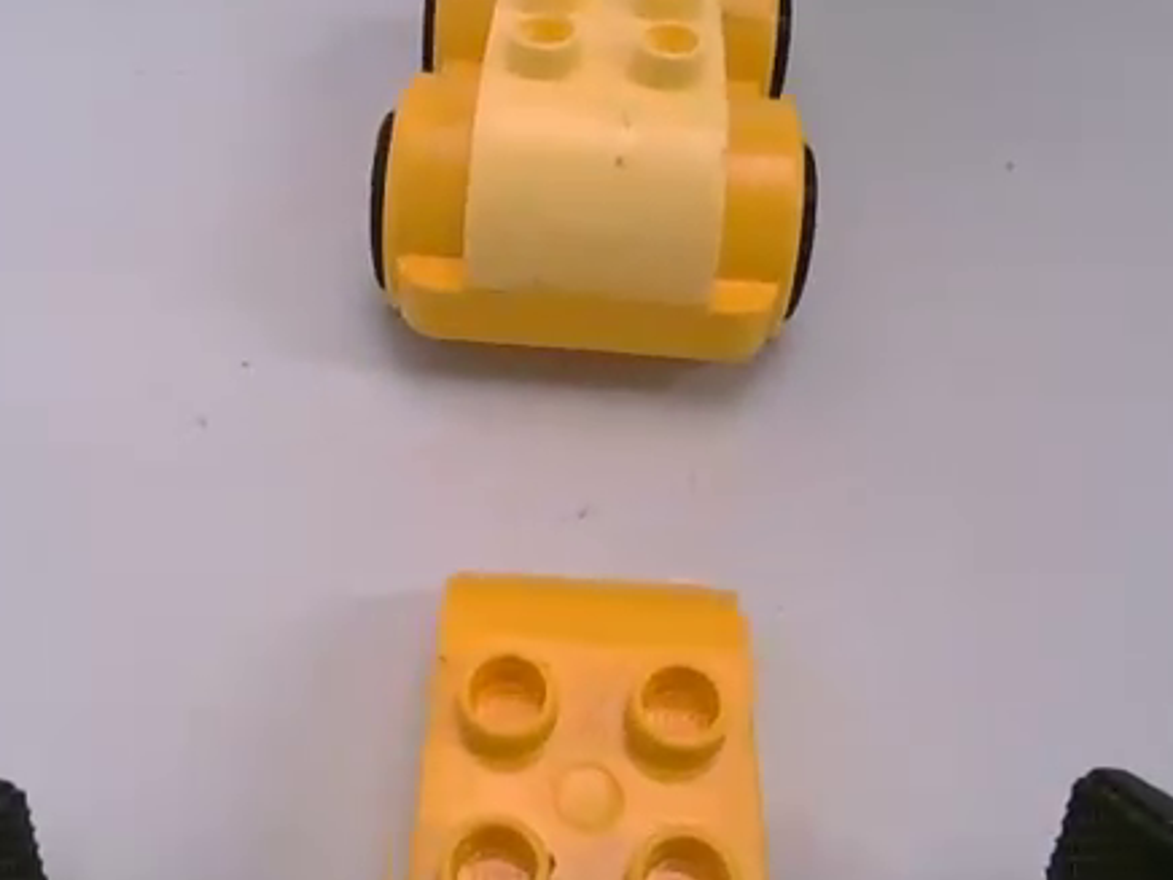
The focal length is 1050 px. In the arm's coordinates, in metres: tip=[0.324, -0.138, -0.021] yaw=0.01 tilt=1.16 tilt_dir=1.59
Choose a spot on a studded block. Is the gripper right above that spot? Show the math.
Studded block: pixel (585, 832)
Where the gripper would land: (550, 835)
Offset right in the picture ≈ 0.003 m
Offset up in the picture ≈ -0.001 m
Picture right, in the arm's axes = (cos(yaw), sin(yaw)) = (cos(0.01), sin(0.01)) = (1.000, 0.010)
Picture up, in the arm's axes = (-sin(yaw), cos(yaw)) = (-0.010, 1.000)
Move = offset right · picture right + offset up · picture up = 0.003 · (1.000, 0.010) + (-0.001) · (-0.010, 1.000) = (0.003, -0.001) m
Goal = tip + move = (0.324, -0.138) + (0.003, -0.001) = (0.327, -0.139) m
Length of the move = √(0.003² + (-0.001)²) = 0.003 m
Lined up (within 0.02 m)? 0.003 < 0.02, so yes
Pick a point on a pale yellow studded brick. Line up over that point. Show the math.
Pale yellow studded brick: pixel (601, 125)
Where the gripper would land: (550, 835)
Offset right in the picture ≈ 0.007 m
Offset up in the picture ≈ 0.081 m
Picture right, in the arm's axes = (cos(yaw), sin(yaw)) = (cos(0.01), sin(0.01)) = (1.000, 0.010)
Picture up, in the arm's axes = (-sin(yaw), cos(yaw)) = (-0.010, 1.000)
Move = offset right · picture right + offset up · picture up = 0.007 · (1.000, 0.010) + 0.081 · (-0.010, 1.000) = (0.006, 0.081) m
Goal = tip + move = (0.324, -0.138) + (0.006, 0.081) = (0.330, -0.057) m
Length of the move = √(0.006² + 0.081²) = 0.081 m
Lined up before moving (within 0.02 m)? 0.081 ≥ 0.02, so no
